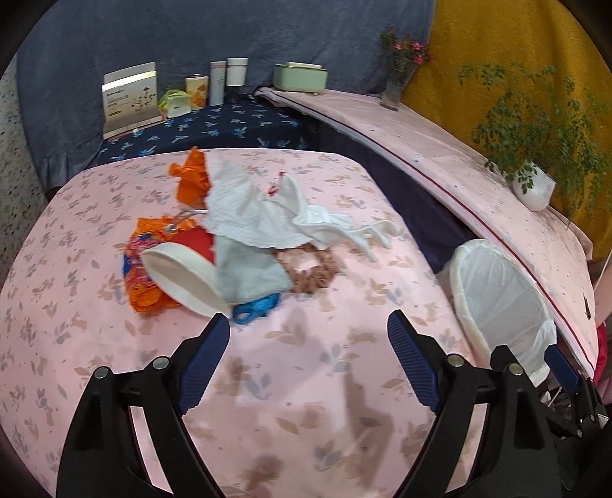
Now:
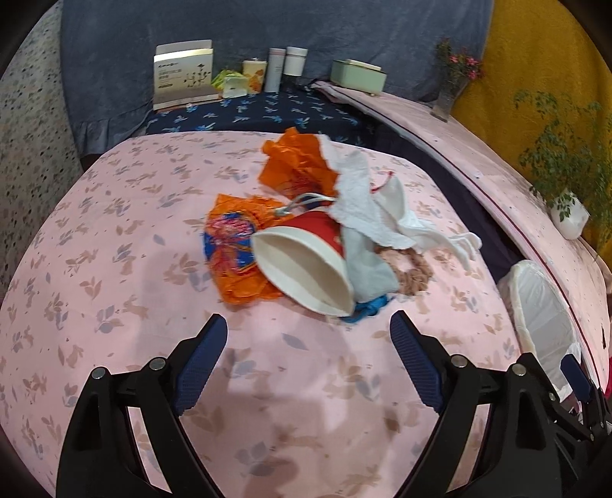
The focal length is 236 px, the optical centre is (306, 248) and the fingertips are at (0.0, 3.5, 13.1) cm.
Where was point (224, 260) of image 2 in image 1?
[137, 276]
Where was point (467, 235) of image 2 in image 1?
[380, 223]
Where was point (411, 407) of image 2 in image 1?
[308, 408]
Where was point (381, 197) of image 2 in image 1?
[281, 199]
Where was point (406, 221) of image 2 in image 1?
[303, 218]
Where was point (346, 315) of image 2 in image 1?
[231, 317]
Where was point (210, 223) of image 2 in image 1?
[128, 246]
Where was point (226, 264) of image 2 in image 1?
[139, 279]
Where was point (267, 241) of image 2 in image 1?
[152, 258]
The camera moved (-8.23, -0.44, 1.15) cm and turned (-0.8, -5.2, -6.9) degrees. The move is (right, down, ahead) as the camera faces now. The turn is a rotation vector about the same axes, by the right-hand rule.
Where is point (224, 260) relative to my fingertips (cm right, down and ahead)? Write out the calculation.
In image 1: (137, 276)
Lens distortion: too large to triangulate
Depth ≈ 18.9 cm
Right of the camera ≈ -6.9 cm
Down from the camera ≈ 1.0 cm
Offset = (right, down, depth) - fingertips = (-6.9, 1.0, 18.9) - (0.0, 3.5, 13.1) = (-6.9, -2.5, 5.8) cm
Between the fingers? no
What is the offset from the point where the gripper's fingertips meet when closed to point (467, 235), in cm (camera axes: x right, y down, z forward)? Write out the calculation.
In image 1: (380, 223)
Lens distortion: too large to triangulate
Depth ≈ 23.4 cm
Right of the camera ≈ 19.2 cm
Down from the camera ≈ -1.5 cm
Offset = (right, down, depth) - fingertips = (19.2, -1.5, 23.4) - (0.0, 3.5, 13.1) = (19.2, -5.0, 10.3) cm
Between the fingers? no
